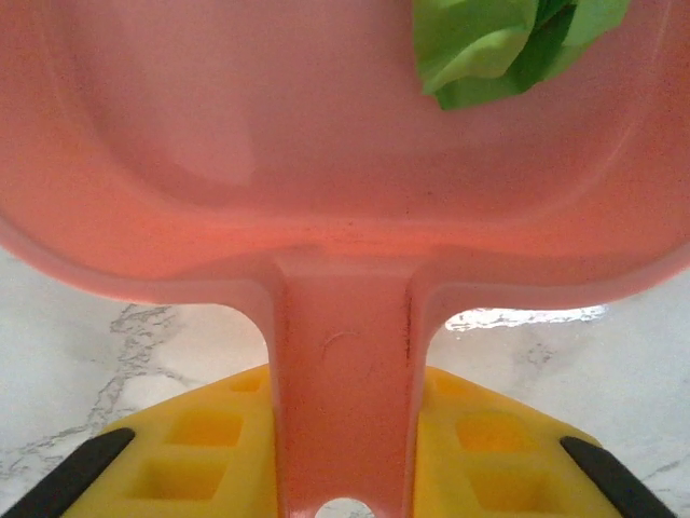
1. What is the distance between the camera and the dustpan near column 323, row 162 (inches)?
About 3.7 inches.
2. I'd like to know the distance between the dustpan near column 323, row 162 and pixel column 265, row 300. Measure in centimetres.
About 4.1 centimetres.
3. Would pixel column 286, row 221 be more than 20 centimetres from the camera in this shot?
No.
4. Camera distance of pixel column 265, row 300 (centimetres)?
About 6.5 centimetres.
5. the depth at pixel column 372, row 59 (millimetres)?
About 88 millimetres.
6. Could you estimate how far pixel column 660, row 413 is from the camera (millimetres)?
About 117 millimetres.
